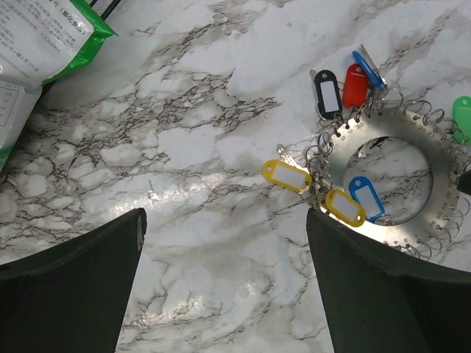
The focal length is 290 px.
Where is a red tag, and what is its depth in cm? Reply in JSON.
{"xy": [355, 86], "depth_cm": 28.1}
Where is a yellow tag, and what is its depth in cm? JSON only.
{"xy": [277, 172], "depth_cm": 28.1}
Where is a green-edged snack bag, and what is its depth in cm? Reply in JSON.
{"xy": [51, 38], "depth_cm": 21.6}
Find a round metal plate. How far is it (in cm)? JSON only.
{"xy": [393, 123], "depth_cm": 27.3}
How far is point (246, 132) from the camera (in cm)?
28.6
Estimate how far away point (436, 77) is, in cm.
28.6
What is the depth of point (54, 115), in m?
0.288
